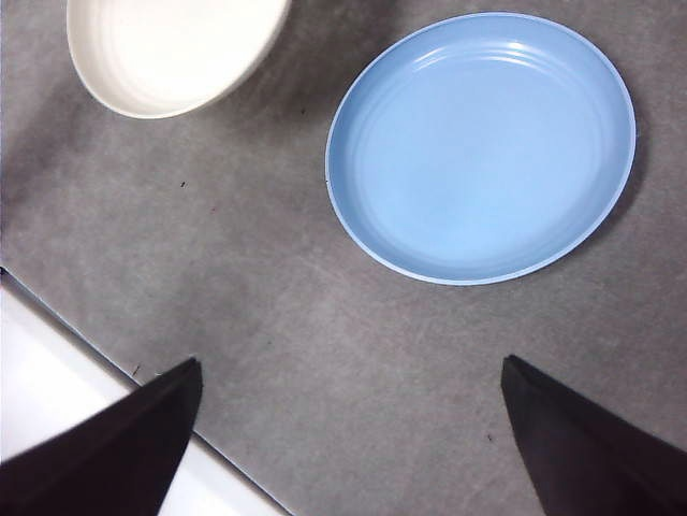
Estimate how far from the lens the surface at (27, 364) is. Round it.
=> roughly 41 centimeters
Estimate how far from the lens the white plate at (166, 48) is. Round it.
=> roughly 38 centimeters
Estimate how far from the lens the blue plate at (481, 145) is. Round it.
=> roughly 34 centimeters
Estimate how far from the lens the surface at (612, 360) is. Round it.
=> roughly 28 centimeters
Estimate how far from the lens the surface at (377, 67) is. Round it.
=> roughly 36 centimeters
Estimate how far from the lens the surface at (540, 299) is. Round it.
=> roughly 30 centimeters
